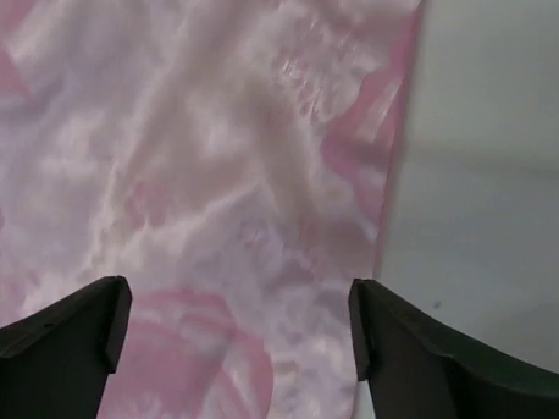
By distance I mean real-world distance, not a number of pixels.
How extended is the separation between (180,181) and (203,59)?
0.191 feet

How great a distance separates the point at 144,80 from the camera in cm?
22.5

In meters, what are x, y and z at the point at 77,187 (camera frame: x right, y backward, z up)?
(-0.103, -0.240, 0.011)

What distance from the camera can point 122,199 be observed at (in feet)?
0.78

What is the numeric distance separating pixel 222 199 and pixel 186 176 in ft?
0.07

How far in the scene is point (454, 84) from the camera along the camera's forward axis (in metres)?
0.21

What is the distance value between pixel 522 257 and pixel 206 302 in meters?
0.15

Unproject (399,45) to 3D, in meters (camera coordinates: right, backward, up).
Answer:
(0.050, -0.206, 0.069)

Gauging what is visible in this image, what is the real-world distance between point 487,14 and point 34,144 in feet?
0.71

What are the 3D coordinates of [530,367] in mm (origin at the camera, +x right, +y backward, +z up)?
(43, -83, -27)

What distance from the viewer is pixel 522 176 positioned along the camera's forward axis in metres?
0.21

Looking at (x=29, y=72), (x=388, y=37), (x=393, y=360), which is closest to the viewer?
(x=393, y=360)

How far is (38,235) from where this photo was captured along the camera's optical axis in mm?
249

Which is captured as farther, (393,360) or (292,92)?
(292,92)

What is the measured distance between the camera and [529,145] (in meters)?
0.21

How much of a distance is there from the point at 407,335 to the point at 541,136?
14.7 centimetres

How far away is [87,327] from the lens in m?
0.12

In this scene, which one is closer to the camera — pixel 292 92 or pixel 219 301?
pixel 292 92

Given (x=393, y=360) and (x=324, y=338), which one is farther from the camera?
(x=324, y=338)

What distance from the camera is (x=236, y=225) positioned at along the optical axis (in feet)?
0.77

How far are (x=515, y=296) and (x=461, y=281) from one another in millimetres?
25

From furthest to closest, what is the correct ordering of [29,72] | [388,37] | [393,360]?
1. [29,72]
2. [388,37]
3. [393,360]

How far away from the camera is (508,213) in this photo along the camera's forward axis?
0.701ft
